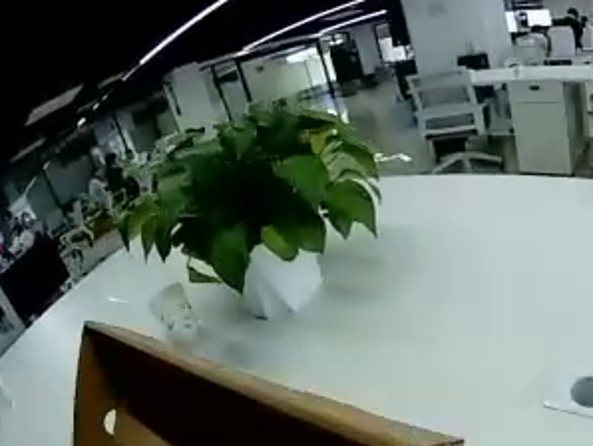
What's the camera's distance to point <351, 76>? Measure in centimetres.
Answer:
592.0 cm.
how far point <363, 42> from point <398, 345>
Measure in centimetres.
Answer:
590.0 cm.
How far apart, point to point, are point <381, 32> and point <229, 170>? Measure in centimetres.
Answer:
571.7 cm.
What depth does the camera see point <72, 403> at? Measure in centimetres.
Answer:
67.3 cm.
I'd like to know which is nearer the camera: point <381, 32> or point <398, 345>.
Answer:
Point <398, 345>.
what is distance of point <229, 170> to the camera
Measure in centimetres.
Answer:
52.0 cm.
